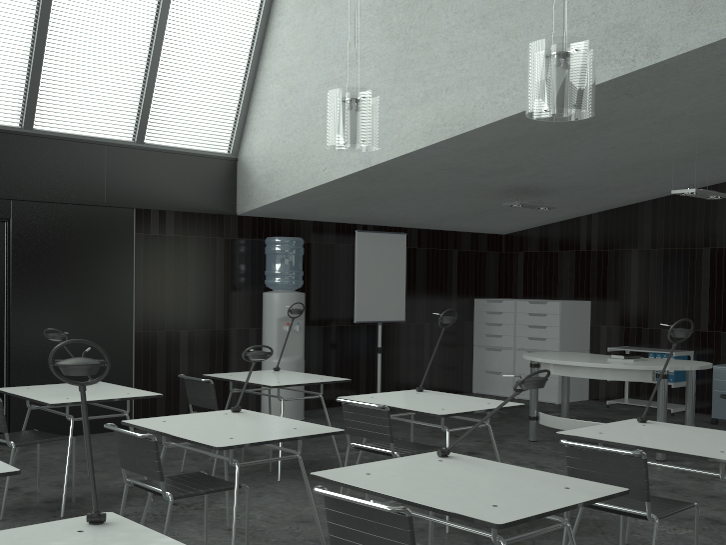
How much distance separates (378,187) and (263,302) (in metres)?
1.65

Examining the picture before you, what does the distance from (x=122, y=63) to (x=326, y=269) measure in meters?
2.95

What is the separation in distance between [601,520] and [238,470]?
7.54ft

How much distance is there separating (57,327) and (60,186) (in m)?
1.18

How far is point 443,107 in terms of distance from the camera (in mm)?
6623

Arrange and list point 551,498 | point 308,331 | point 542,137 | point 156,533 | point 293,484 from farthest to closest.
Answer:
point 308,331
point 542,137
point 293,484
point 551,498
point 156,533

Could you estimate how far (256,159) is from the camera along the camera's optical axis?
8.43m

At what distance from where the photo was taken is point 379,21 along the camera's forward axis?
7207 millimetres

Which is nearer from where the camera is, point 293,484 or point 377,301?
point 293,484

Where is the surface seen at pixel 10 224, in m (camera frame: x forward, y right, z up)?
(7.25, -2.85, 0.39)

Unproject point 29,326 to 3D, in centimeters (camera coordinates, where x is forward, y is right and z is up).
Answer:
(733, -274, -45)

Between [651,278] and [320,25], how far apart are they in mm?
4608

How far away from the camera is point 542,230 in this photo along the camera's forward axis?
10852 millimetres

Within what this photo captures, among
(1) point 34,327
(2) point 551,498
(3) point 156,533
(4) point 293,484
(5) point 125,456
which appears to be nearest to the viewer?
(3) point 156,533

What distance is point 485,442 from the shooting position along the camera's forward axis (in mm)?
7474

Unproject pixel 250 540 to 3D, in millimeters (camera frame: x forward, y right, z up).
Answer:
(4584, -589, -1397)

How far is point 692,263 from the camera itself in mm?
9357

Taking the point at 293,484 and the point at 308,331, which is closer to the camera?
the point at 293,484

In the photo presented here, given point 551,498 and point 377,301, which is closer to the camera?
point 551,498

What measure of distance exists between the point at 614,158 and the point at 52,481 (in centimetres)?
517

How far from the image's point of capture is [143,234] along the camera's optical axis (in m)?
7.99

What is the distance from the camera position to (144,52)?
778cm

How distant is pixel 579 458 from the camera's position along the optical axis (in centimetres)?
372
